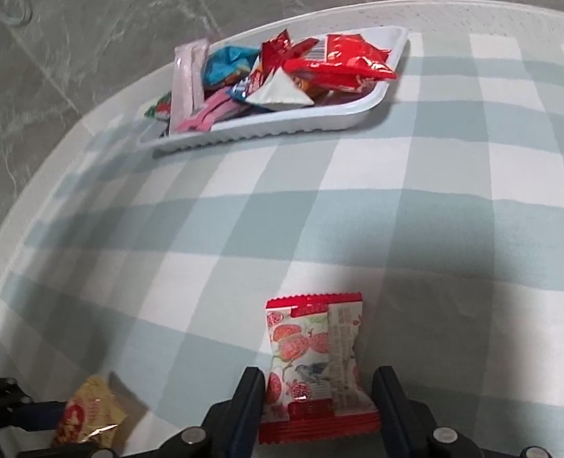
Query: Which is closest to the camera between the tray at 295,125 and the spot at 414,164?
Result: It's the spot at 414,164.
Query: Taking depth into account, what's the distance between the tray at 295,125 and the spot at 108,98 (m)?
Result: I'd say 0.545 metres.
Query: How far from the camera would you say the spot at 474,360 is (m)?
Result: Roughly 0.104 metres.
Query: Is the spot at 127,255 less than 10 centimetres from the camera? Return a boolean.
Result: false
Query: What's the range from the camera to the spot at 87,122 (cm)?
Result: Its depth is about 63.8 centimetres.
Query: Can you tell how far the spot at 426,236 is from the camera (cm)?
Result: Roughly 15.0 centimetres.
